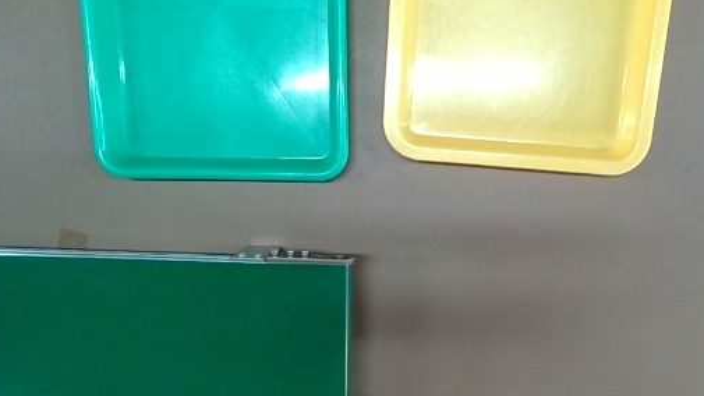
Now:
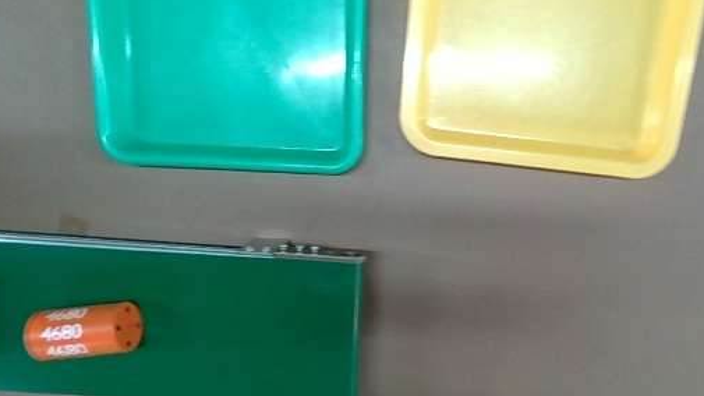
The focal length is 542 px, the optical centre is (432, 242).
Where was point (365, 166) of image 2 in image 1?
[353, 173]
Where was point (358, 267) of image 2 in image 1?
[347, 269]
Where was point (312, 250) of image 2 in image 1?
[303, 254]
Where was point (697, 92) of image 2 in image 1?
[669, 91]
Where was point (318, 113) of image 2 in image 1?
[306, 124]
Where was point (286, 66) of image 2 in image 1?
[273, 79]
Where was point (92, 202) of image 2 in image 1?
[91, 216]
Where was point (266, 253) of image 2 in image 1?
[258, 258]
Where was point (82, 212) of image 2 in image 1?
[81, 226]
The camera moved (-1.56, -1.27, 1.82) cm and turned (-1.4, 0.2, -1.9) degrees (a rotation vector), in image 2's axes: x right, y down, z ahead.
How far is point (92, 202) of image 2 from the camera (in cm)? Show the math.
Same point in image 1: (91, 216)
Lens distortion: small
Without the rotation = (91, 216) rotated by (1.4, -0.2, 1.9) degrees = (89, 191)
Disparity in y = 191 - 202 = -11 px
Pixels from centre = 191 - 242 = -51 px
Depth = (focal length · move down - pixels from centre · move ahead) / disparity = (542 · (-1.27) - (-51) · 1.82) / (-11) = (-688.34 - (-92.82)) / (-11) = -595.52 / (-11) = 54.1 cm
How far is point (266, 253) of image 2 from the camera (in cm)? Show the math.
Same point in image 1: (258, 258)
Lens distortion: small
Without the rotation = (258, 258) rotated by (1.4, -0.2, 1.9) degrees = (256, 239)
Disparity in y = 239 - 253 = -14 px
Pixels from centre = 239 - 242 = -3 px
Depth = (focal length · move down - pixels from centre · move ahead) / disparity = (542 · (-1.27) - (-3) · 1.82) / (-14) = (-688.34 - (-5.46)) / (-14) = -682.88 / (-14) = 48.8 cm
